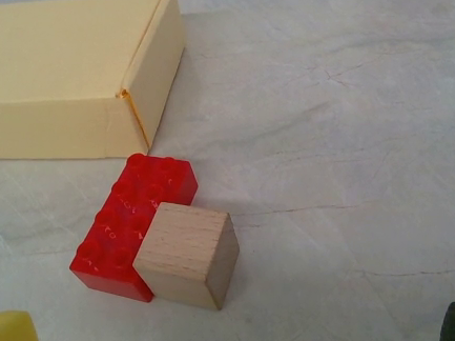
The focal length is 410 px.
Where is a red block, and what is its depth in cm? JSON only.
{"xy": [149, 181], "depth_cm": 18.9}
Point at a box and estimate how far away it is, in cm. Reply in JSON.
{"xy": [65, 78], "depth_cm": 21.4}
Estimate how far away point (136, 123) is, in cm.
21.2
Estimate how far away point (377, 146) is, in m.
0.21
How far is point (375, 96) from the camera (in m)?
0.23
